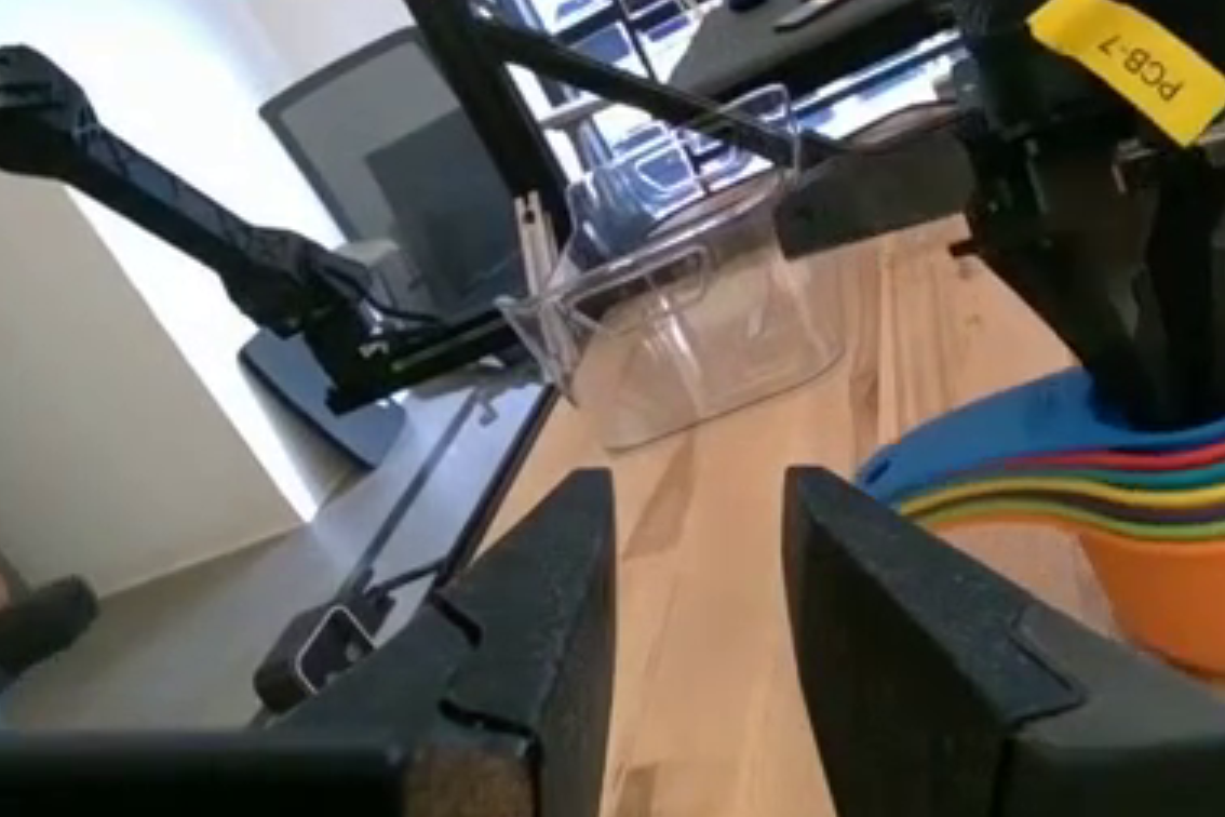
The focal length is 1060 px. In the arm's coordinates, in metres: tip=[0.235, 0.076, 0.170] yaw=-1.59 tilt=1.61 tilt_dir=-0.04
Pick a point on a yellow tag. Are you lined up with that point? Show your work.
Yellow tag: at (1122, 59)
Where the gripper would land if lowered straight down: below the picture
Gap right in the picture ≈ 0.110 m
Gap up in the picture ≈ 0.147 m
Picture right, in the arm's axes = (cos(yaw), sin(yaw)) = (cos(-1.59), sin(-1.59)) = (-0.019, -1.000)
Picture up, in the arm's axes = (-sin(yaw), cos(yaw)) = (1.000, -0.019)
Move = gap right · picture right + gap up · picture up = 0.110 · (-0.019, -1.000) + 0.147 · (1.000, -0.019) = (0.145, -0.113) m
Goal = tip + move = (0.235, 0.076) + (0.145, -0.113) = (0.380, -0.037) m
Distance to move = √(0.145² + (-0.113)²) = 0.184 m
Lined up (within 0.02 m)? 0.184 ≥ 0.02, so no
